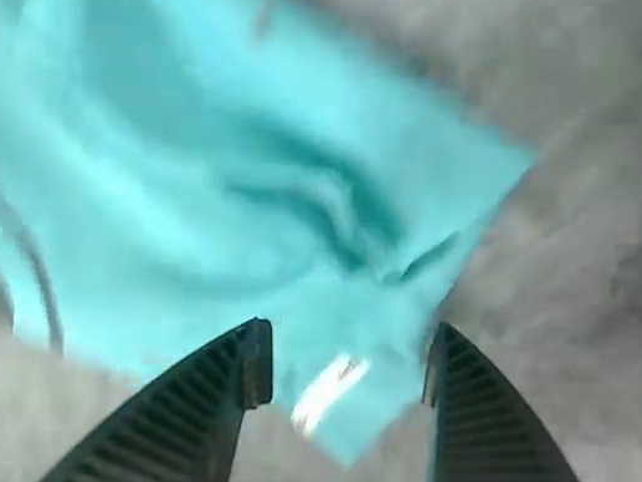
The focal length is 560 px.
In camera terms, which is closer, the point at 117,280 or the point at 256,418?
the point at 117,280

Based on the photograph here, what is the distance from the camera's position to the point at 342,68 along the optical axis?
0.16m

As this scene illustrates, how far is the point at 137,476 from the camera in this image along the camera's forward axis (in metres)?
0.08

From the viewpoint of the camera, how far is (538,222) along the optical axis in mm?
188

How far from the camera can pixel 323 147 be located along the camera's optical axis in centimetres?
16.8

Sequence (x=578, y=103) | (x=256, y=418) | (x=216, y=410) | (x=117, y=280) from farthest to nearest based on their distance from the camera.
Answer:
1. (x=256, y=418)
2. (x=117, y=280)
3. (x=578, y=103)
4. (x=216, y=410)

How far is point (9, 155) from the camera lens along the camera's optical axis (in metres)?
0.18

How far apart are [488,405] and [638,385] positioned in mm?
153

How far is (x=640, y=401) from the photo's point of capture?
0.22 metres

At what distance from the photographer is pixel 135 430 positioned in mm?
92

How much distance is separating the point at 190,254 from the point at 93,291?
0.04 metres

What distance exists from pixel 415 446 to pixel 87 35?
0.20 meters

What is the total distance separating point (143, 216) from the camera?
18.7 centimetres

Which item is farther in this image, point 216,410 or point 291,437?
point 291,437

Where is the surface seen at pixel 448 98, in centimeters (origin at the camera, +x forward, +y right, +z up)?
(16.9, 3.8, 4.3)

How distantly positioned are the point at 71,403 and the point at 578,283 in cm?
20.2

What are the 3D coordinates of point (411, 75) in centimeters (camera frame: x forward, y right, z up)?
(16.6, 2.7, 4.9)

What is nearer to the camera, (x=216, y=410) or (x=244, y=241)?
(x=216, y=410)

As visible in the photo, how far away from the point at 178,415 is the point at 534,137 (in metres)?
0.14

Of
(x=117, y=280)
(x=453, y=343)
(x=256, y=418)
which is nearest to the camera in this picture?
(x=453, y=343)

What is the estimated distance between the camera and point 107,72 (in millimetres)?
167

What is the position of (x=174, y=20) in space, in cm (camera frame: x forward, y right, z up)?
(15.9, -4.2, 6.2)

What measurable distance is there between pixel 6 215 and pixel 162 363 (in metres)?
0.08
